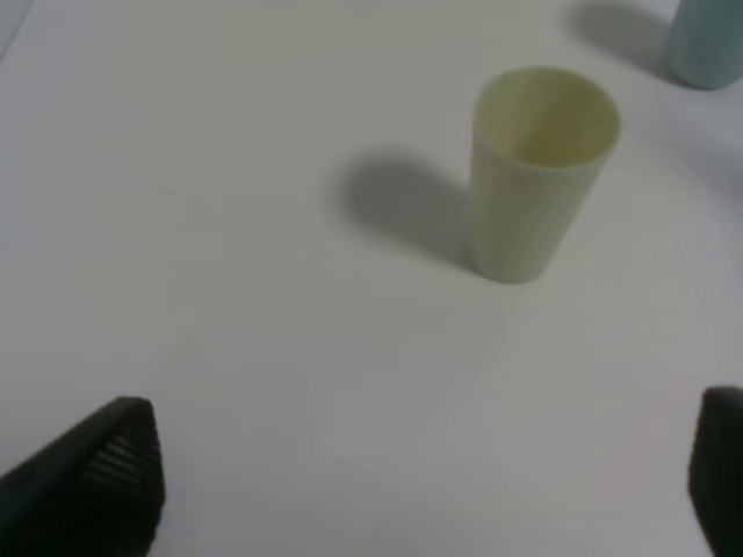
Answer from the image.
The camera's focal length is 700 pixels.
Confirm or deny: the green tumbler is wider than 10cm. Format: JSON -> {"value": false}
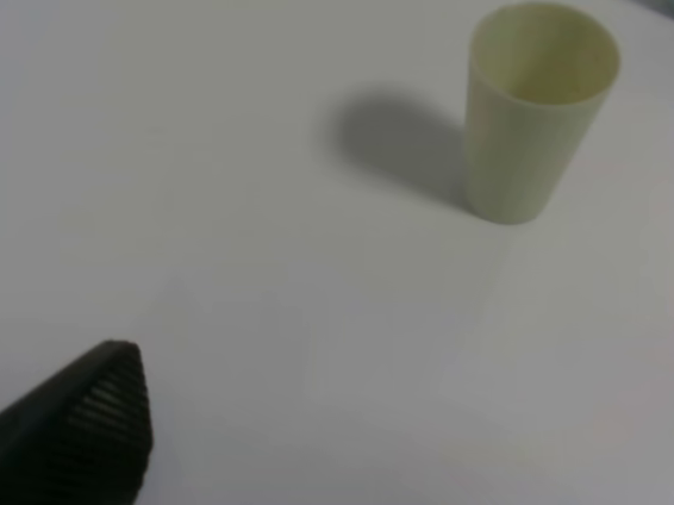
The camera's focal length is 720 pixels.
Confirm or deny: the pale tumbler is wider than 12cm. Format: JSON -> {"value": false}
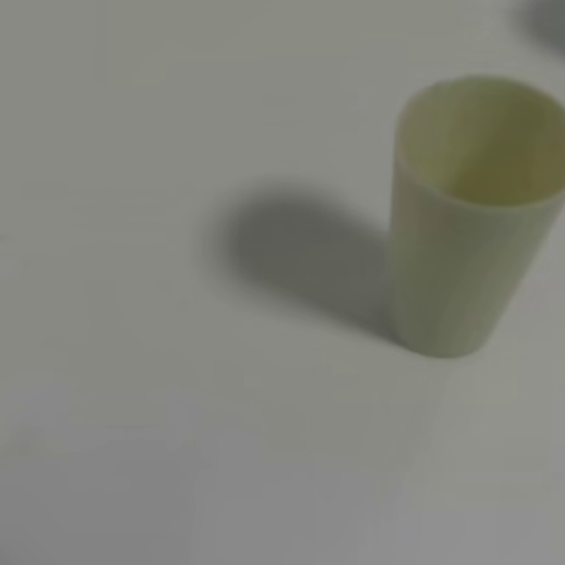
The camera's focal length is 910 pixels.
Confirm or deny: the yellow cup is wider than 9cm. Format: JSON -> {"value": false}
